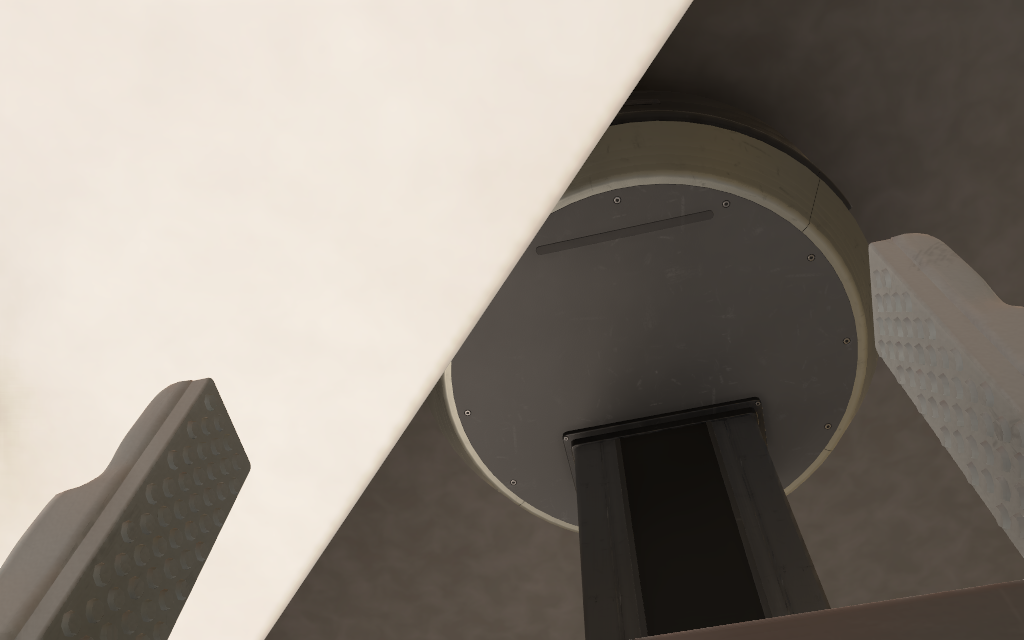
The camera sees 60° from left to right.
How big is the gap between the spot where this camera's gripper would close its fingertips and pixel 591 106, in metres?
0.27

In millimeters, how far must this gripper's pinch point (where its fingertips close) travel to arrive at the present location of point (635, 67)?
270

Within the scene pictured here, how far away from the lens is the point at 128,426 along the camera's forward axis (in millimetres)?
480

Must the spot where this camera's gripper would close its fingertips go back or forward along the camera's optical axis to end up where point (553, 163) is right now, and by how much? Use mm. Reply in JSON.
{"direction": "forward", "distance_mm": 257}

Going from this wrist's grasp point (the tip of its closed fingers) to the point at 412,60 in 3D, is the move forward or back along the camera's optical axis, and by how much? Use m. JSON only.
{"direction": "forward", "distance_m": 0.238}

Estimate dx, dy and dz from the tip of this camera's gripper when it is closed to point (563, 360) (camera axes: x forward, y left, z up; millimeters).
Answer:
(856, -54, -39)

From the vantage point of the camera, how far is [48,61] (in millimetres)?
395

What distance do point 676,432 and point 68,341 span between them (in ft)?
2.31

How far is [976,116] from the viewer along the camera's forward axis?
1126mm

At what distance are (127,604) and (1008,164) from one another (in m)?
1.27

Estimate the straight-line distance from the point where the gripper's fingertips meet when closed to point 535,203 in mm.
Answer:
273

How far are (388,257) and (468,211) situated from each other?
46 millimetres

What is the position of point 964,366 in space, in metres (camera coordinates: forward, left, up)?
(0.110, -0.056, -0.006)

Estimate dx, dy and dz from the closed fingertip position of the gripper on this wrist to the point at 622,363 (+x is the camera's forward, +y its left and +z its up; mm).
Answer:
(856, -121, -42)

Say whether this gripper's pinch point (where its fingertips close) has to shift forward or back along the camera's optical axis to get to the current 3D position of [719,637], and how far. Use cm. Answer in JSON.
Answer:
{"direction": "back", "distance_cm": 9.0}

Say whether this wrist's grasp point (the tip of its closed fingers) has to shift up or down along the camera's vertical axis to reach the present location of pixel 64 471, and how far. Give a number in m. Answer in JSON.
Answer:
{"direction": "down", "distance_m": 0.077}

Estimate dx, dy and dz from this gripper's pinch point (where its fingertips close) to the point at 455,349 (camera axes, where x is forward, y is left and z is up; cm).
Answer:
(30.5, 3.3, -0.8)

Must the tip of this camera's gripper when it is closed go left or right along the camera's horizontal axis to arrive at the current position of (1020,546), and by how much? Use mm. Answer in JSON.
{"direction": "right", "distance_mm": 55}

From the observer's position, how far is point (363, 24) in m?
0.38

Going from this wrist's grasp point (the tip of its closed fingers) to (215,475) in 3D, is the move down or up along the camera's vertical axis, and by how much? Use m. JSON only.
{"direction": "down", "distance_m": 0.019}
